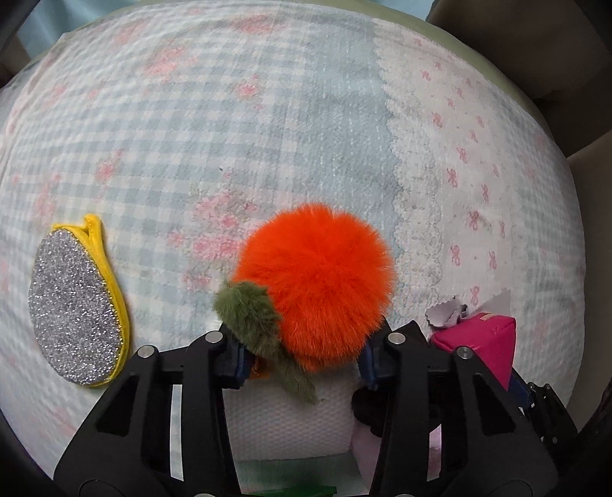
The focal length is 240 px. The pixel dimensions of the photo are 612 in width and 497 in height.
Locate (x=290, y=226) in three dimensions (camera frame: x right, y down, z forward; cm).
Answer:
(-0.6, -0.4, 9.3)

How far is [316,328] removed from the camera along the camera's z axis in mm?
78

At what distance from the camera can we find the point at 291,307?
8.1 centimetres

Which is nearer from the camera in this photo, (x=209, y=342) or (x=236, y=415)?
(x=209, y=342)

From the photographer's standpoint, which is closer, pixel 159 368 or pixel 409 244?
pixel 159 368

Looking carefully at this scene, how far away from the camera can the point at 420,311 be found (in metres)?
0.130

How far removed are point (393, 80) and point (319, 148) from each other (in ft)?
0.348

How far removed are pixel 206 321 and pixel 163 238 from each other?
50 millimetres

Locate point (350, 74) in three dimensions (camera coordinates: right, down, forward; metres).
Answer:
(0.035, -0.127, 0.153)

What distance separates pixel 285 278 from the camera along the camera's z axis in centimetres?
8.3

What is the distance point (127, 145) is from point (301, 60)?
142mm

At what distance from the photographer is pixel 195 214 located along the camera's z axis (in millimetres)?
117

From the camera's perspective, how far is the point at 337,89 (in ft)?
0.484

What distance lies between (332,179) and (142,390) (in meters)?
0.135

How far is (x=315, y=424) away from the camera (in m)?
0.105

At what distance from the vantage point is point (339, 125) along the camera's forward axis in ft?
0.466

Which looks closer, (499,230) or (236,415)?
(236,415)

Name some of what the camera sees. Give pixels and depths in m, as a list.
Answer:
- quilted checked bedspread (267, 114): 0.134 m
- fluffy orange pompom (321, 278): 0.082 m
- green furry leaf (249, 317): 0.076 m
